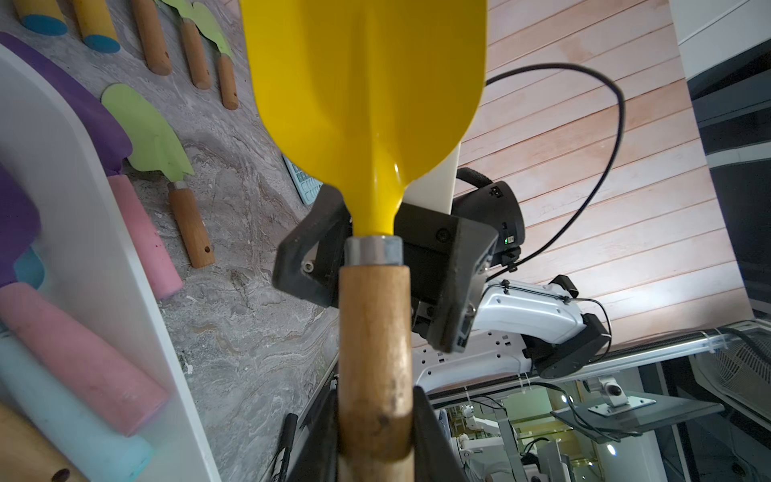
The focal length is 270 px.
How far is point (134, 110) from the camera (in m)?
0.276
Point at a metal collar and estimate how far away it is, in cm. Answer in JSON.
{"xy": [373, 249], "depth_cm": 7.6}
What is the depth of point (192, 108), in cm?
36.3
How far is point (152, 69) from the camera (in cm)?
30.7
